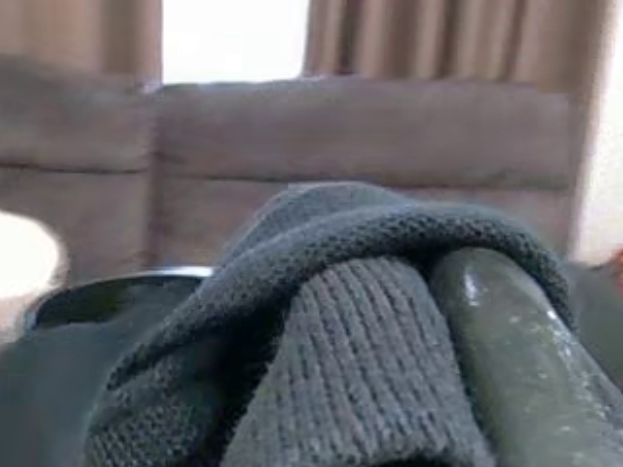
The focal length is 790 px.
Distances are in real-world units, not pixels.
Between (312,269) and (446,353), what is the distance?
1.7cm

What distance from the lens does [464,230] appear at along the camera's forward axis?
0.08 metres

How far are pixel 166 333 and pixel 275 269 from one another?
13 mm

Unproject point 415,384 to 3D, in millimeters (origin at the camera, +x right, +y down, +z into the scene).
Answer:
(8, 12, 61)

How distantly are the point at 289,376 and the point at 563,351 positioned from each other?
25 mm

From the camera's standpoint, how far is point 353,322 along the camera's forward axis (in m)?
0.07

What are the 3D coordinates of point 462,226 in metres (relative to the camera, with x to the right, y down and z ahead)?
(0.016, -0.001, 0.083)

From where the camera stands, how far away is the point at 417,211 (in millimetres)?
83

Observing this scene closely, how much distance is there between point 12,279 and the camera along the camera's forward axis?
112.8 cm

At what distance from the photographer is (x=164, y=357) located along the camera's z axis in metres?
0.08

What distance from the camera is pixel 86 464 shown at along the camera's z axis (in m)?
0.08

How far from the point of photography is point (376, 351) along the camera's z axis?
0.06 meters

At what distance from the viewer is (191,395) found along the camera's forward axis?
8.0cm

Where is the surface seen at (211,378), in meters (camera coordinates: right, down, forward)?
(-0.010, 0.015, 0.080)

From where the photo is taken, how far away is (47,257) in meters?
1.17
